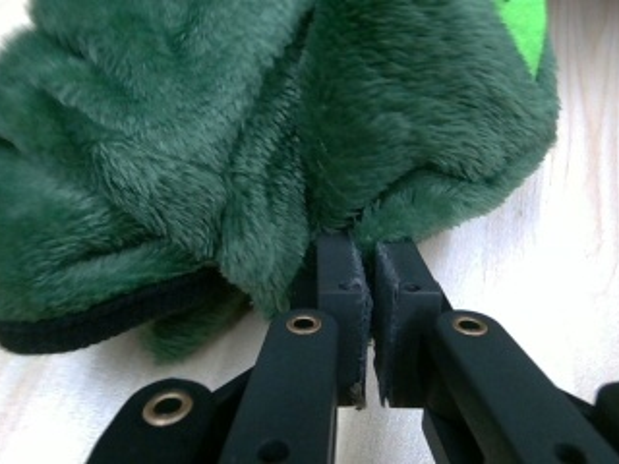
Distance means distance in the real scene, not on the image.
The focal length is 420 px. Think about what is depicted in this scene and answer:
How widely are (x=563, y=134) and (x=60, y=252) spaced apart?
171mm

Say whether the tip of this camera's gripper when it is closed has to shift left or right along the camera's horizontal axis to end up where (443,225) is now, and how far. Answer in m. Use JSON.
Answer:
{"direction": "right", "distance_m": 0.018}

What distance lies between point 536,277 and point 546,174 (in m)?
0.042

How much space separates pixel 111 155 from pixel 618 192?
16.5 cm

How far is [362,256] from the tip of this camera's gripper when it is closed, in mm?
17

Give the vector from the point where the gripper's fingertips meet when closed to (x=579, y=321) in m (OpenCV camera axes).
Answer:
(0.070, 0.020, 0.013)

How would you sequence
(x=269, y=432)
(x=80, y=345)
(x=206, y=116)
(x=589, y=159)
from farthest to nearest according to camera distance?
(x=589, y=159), (x=206, y=116), (x=80, y=345), (x=269, y=432)

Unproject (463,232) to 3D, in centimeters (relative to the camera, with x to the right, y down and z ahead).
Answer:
(5.1, 0.0, 13.8)

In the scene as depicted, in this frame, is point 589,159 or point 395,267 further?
point 589,159

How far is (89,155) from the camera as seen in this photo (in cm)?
9.9

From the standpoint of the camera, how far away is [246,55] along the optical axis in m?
0.092

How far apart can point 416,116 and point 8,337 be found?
0.092 metres

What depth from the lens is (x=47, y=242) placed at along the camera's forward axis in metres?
0.086

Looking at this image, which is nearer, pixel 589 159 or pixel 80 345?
pixel 80 345

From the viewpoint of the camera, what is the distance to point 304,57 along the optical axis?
9.3 cm

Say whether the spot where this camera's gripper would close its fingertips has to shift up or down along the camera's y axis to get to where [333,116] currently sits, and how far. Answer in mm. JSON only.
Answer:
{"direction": "up", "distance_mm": 33}

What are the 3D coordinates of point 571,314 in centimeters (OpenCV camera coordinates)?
(8.1, 2.5, 12.7)

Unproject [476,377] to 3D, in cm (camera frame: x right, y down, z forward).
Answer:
(2.4, 2.1, 5.9)

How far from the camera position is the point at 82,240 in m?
0.082

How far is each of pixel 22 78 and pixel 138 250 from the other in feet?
0.144

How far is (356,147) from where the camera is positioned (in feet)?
0.299

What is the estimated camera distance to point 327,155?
0.305 feet

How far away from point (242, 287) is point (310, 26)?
0.059 meters

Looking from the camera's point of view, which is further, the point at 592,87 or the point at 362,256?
the point at 592,87

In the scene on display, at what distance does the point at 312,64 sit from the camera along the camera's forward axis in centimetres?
9.2

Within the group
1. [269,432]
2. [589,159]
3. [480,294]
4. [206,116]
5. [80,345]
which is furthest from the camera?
[589,159]

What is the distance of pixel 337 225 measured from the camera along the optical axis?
0.319ft
